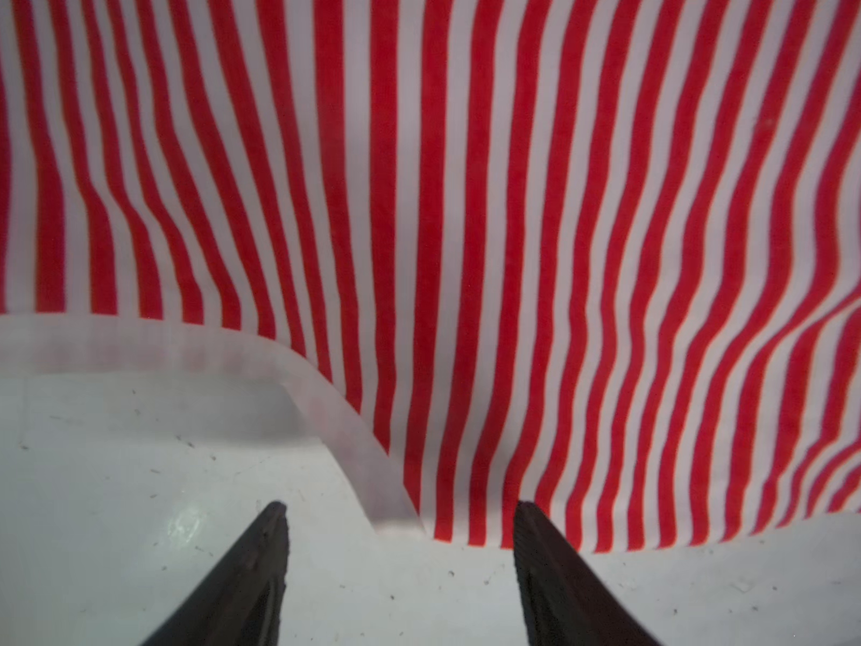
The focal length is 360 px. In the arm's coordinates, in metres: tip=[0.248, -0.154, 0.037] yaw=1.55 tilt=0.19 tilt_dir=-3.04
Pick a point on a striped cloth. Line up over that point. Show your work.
Striped cloth: at (576, 223)
Where the gripper would land: (402, 479)
Gap right in the picture: about 0.043 m
Gap up in the picture: about 0.071 m
Picture right, in the arm's axes = (cos(yaw), sin(yaw)) = (cos(1.55), sin(1.55)) = (0.021, 1.000)
Picture up, in the arm's axes = (-sin(yaw), cos(yaw)) = (-1.000, 0.021)
Move = gap right * picture right + gap up * picture up = 0.043 * (0.021, 1.000) + 0.071 * (-1.000, 0.021) = (-0.070, 0.044) m
New position = tip + move = (0.248, -0.154) + (-0.070, 0.044) = (0.178, -0.110) m
Distance to move = sqrt((-0.070)^2 + 0.044^2) = 0.083 m
Lined up before moving (within 0.02 m)? 0.083 >= 0.02, so no
